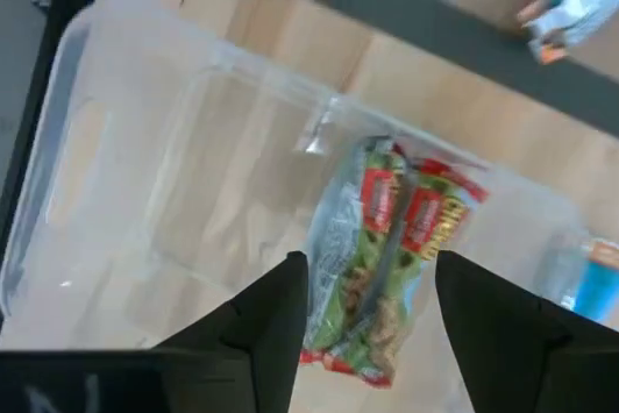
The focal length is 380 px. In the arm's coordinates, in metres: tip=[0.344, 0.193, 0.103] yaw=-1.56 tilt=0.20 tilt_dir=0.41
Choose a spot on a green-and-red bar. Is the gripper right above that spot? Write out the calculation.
Green-and-red bar: at (390, 262)
Where the gripper would land: (378, 218)
Gap right in the image ≈ 0.007 m
Gap up in the image ≈ -0.022 m
Image right, in the arm's axes = (cos(yaw), sin(yaw)) = (cos(-1.56), sin(-1.56)) = (0.011, -1.000)
Image up, in the arm's axes = (-sin(yaw), cos(yaw)) = (1.000, 0.011)
Move = gap right × image right + gap up × image up = 0.007 × (0.011, -1.000) + (-0.022) × (1.000, 0.011) = (-0.022, -0.007) m
Target = tip + move = (0.344, 0.193) + (-0.022, -0.007) = (0.322, 0.186) m
Length of the move = √((-0.022)² + (-0.007)²) = 0.023 m
Lined up (within 0.02 m)? 0.023 ≥ 0.02, so no
